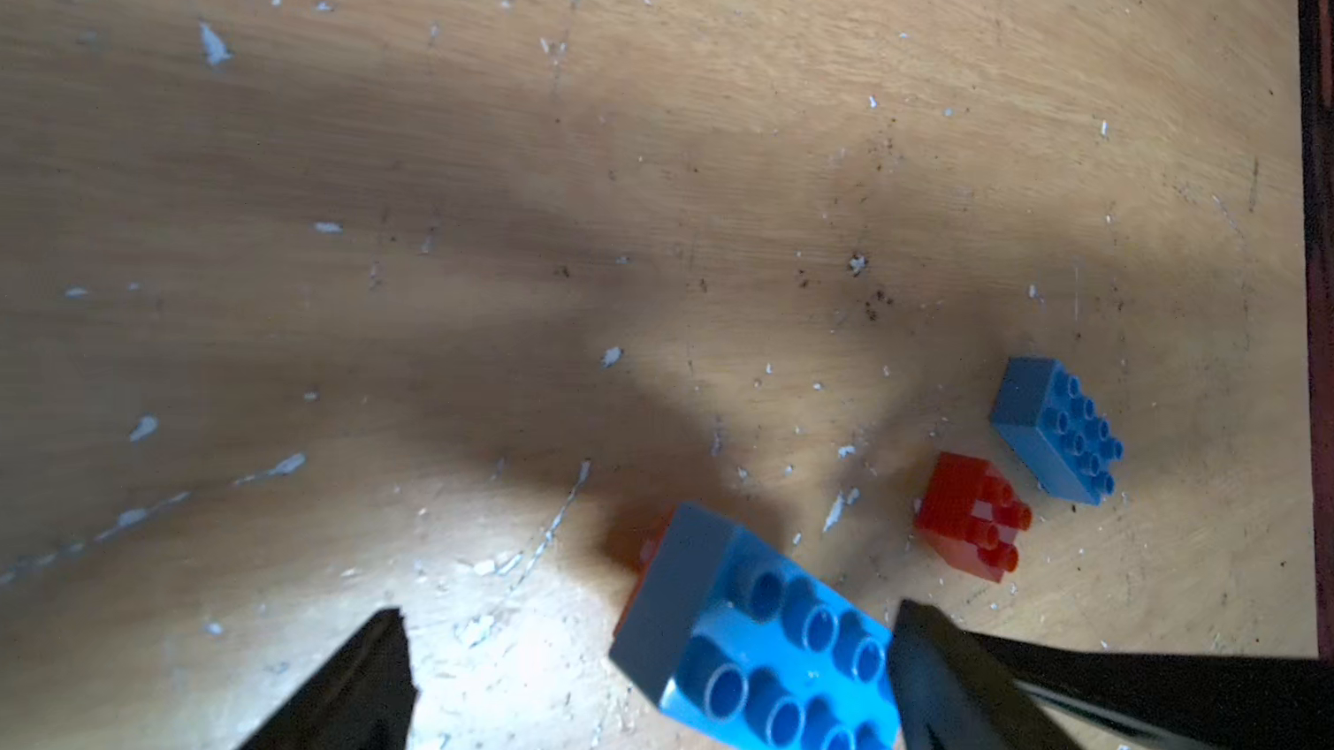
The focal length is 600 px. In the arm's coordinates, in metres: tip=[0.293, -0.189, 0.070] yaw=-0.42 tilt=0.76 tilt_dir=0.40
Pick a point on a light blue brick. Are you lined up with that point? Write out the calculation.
Light blue brick: pixel (749, 651)
Spot straight below the gripper: (505, 531)
Offset right in the image ~ 0.027 m
Offset up in the image ~ -0.011 m
Image right, in the arm's axes = (cos(yaw), sin(yaw)) = (cos(-0.42), sin(-0.42)) = (0.913, -0.408)
Image up, in the arm's axes = (-sin(yaw), cos(yaw)) = (0.408, 0.913)
Move = offset right * image right + offset up * image up = 0.027 * (0.913, -0.408) + (-0.011) * (0.408, 0.913) = (0.020, -0.021) m
Target = tip + move = (0.293, -0.189) + (0.020, -0.021) = (0.313, -0.210) m
Length of the move = sqrt(0.020**2 + (-0.021)**2) = 0.029 m
Lined up (within 0.02 m)? 0.029 >= 0.02, so no
